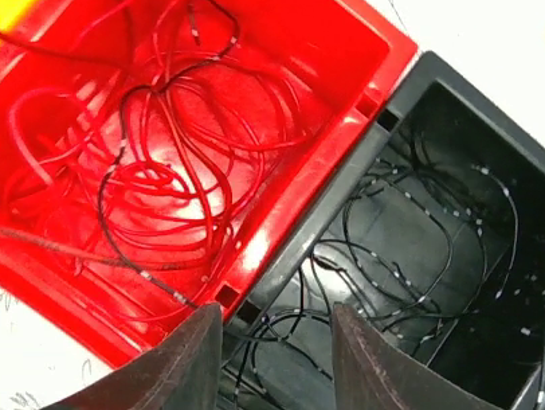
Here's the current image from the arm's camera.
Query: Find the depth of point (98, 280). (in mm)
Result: approximately 253mm
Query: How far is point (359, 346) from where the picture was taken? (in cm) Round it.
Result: approximately 10cm
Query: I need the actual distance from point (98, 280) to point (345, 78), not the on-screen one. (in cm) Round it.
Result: approximately 15cm
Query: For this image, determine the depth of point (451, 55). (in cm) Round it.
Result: approximately 30cm
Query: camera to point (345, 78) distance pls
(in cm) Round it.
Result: approximately 24cm
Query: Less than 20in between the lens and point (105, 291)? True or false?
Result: true
